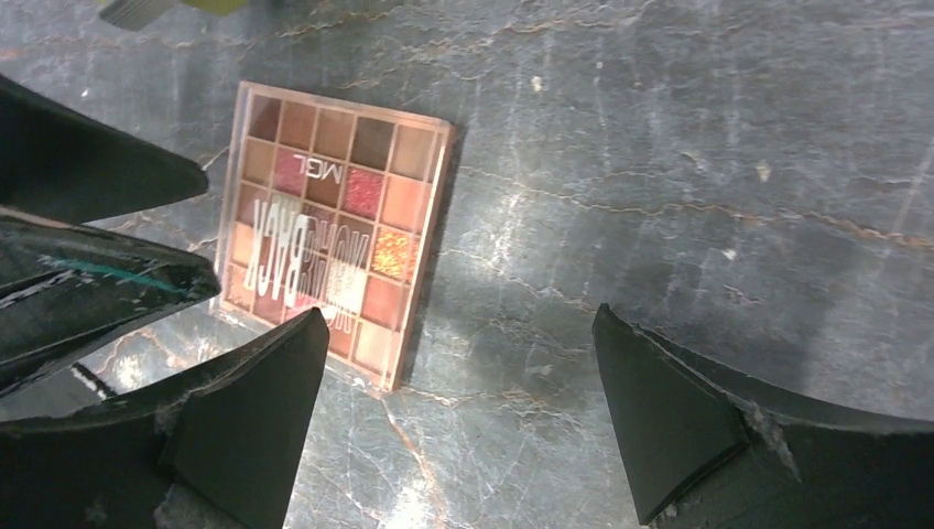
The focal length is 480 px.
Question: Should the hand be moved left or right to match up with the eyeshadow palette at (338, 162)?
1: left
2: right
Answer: 1

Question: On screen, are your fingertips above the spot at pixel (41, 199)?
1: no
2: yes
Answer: 1

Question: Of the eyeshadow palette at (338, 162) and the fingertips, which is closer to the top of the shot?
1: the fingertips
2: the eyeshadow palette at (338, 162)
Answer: 2

